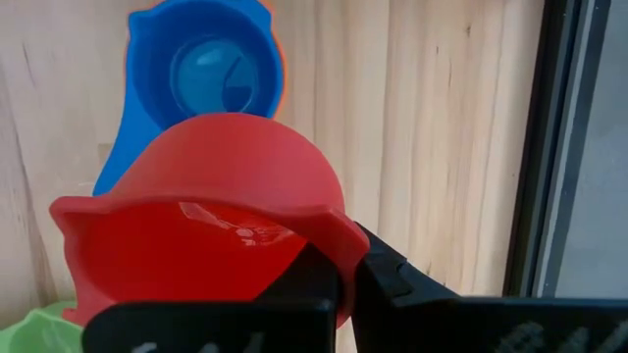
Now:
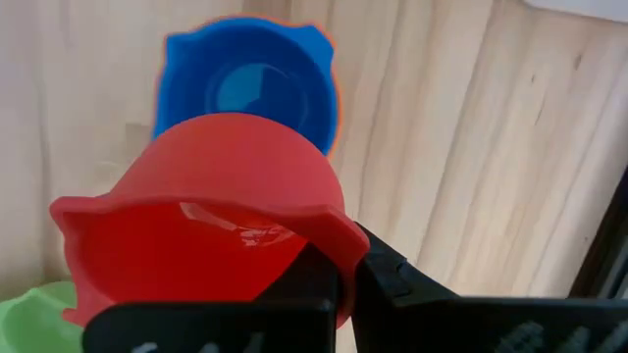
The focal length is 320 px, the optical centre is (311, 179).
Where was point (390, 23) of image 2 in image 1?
[309, 23]
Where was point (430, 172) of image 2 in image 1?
[371, 142]
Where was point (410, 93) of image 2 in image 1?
[339, 79]
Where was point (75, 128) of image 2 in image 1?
[51, 158]
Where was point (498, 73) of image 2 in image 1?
[408, 50]
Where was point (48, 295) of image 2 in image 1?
[48, 315]
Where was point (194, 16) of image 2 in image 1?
hidden
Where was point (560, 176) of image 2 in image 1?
[480, 127]
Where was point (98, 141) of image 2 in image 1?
[74, 166]
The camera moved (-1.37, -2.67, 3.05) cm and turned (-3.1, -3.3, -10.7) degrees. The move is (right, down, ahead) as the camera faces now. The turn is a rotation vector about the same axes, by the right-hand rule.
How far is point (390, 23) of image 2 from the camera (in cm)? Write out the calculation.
Same point in image 1: (309, 23)
Lens distortion: small
Corrected for the turn = (309, 23) rotated by (3.1, 3.3, 10.7) degrees = (359, 5)
Parallax in x = 359 - 390 = -31 px
Pixels from centre = 359 - 311 = 48 px
Depth = (focal length * move right - pixels from centre * move ahead) / parallax = (320 * (-1.37) - 48 * 3.05) / (-31) = (-438.4 - 146.4) / (-31) = -584.8 / (-31) = 18.9 cm
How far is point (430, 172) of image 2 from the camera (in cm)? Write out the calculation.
Same point in image 1: (371, 142)
Lens distortion: small
Corrected for the turn = (371, 142) rotated by (3.1, 3.3, 10.7) degrees = (398, 138)
Parallax in y = 138 - 172 = -34 px
Pixels from centre = 138 - 179 = -41 px
Depth = (focal length * move down - pixels from centre * move ahead) / parallax = (320 * (-2.67) - (-41) * 3.05) / (-34) = (-854.4 - (-125.05)) / (-34) = -729.35 / (-34) = 21.5 cm
